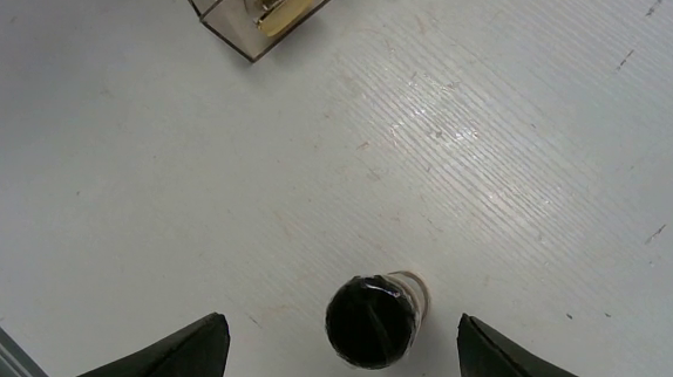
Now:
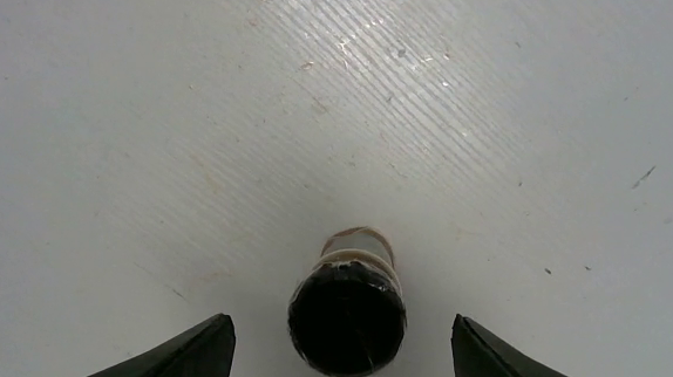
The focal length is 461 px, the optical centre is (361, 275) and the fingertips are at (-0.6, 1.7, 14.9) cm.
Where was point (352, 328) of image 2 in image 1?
[371, 325]
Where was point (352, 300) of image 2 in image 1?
[372, 303]
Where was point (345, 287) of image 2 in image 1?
[367, 293]
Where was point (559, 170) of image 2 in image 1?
[575, 226]
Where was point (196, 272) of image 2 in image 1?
[269, 303]
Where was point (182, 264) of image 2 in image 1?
[259, 296]
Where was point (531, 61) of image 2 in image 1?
[546, 138]
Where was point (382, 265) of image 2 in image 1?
[405, 287]
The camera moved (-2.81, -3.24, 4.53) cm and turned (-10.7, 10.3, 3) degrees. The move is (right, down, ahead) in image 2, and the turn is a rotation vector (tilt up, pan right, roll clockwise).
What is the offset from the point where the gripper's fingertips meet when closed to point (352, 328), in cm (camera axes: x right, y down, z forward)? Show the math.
Match in image 1: (371, 325)
Lens distortion: small
With the camera's turn undone = (371, 325) rotated by (10.7, -10.3, -3) degrees = (288, 240)
Disparity in y = 240 − 328 = -88 px
Pixels from centre = 240 − 275 = -35 px
Depth = (focal length × move down − pixels from centre × move ahead) ÷ disparity = (461 × (-3.24) − (-35) × 4.53) ÷ (-88) = (-1493.64 − (-158.55)) ÷ (-88) = -1335.09 ÷ (-88) = 15.2 cm
Right of the camera = (x − centre x) × depth ÷ focal length = (352 − 361) × 15.2 ÷ 461 = -0.3 cm
Down from the camera = (y − centre y) × depth ÷ focal length = (328 − 275) × 15.2 ÷ 461 = 1.7 cm
From the fingertips = (right, down, depth) − fingertips = (-0.3, 1.7, 15.2) − (-0.6, 1.7, 14.9) = (0.3, 0.0, 0.3) cm
Would closing now pinch that exact spot? yes
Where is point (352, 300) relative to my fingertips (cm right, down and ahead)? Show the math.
Match in image 1: (372, 303)
Lens distortion: small
With the camera's turn undone = (372, 303) rotated by (10.7, -10.3, -3) degrees = (287, 218)
Disparity in y = 218 − 300 = -82 px
Pixels from centre = 218 − 275 = -57 px
Depth = (focal length × move down − pixels from centre × move ahead) ÷ disparity = (461 × (-3.24) − (-57) × 4.53) ÷ (-82) = (-1493.64 − (-258.21)) ÷ (-82) = -1235.43 ÷ (-82) = 15.1 cm
Right of the camera = (x − centre x) × depth ÷ focal length = (352 − 361) × 15.1 ÷ 461 = -0.3 cm
Down from the camera = (y − centre y) × depth ÷ focal length = (300 − 275) × 15.1 ÷ 461 = 0.8 cm
From the fingertips = (right, down, depth) − fingertips = (-0.3, 0.8, 15.1) − (-0.6, 1.7, 14.9) = (0.3, -0.9, 0.2) cm
Would closing now pinch that exact spot? maybe
